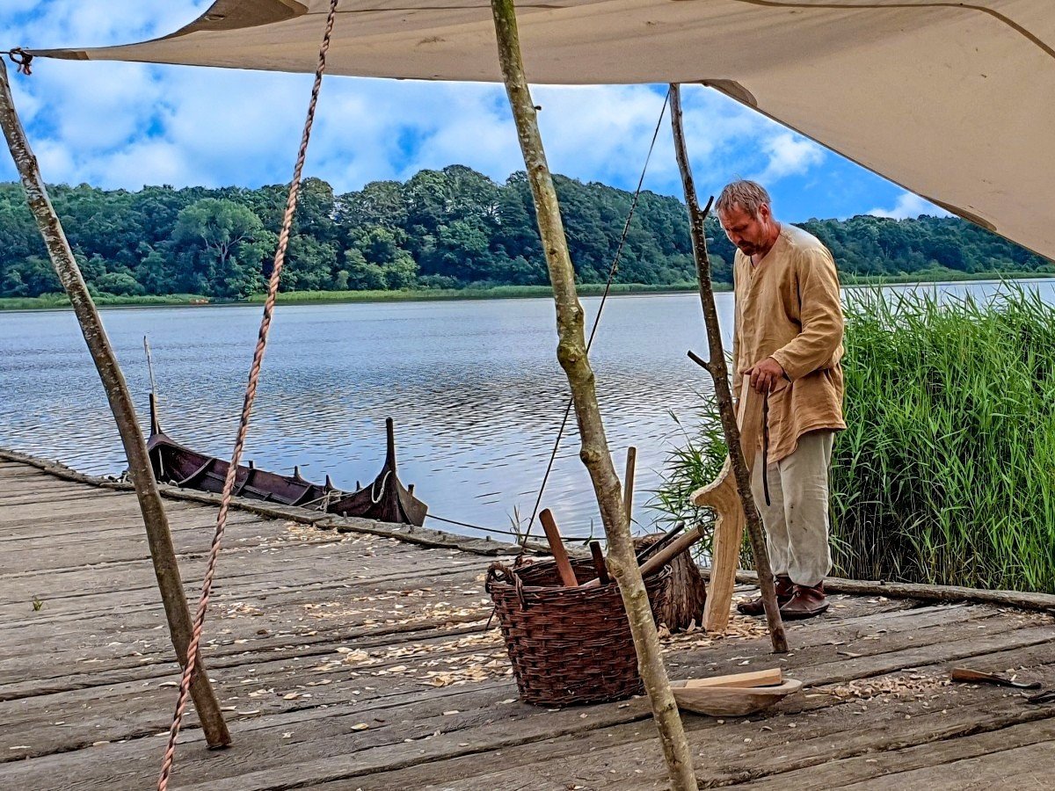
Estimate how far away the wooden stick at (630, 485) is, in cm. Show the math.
Edge pixels: (633, 446), (627, 522)
Real span across the view: about 22.9 cm
Apparent span = sqrt((633 - 627)^2 + (522 - 446)^2) = 76 px
Focal length: about 1120 px
Depth = focal length * real span / apparent span = 1120 * 22.9 / 76 = 337.5 cm
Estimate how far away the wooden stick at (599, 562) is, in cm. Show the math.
Edge pixels: (592, 540), (606, 584)
Real span across the view: about 13.1 cm
Apparent span = sqrt((606 - 592)^2 + (584 - 540)^2) = 46 px
Depth = focal length * real span / apparent span = 1120 * 13.1 / 46 = 319.0 cm
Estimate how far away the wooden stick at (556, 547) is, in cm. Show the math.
Edge pixels: (543, 509), (571, 587)
Real span across the view: about 23.5 cm
Apparent span = sqrt((571 - 543)^2 + (587 - 509)^2) = 83 px
Depth = focal length * real span / apparent span = 1120 * 23.5 / 83 = 317.1 cm
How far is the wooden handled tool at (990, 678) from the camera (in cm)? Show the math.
Edge pixels: (950, 674), (1041, 684)
Real span across the view: about 25.3 cm
Apparent span = sqrt((1041 - 950)^2 + (684 - 674)^2) = 92 px
Depth = focal length * real span / apparent span = 1120 * 25.3 / 92 = 308.0 cm
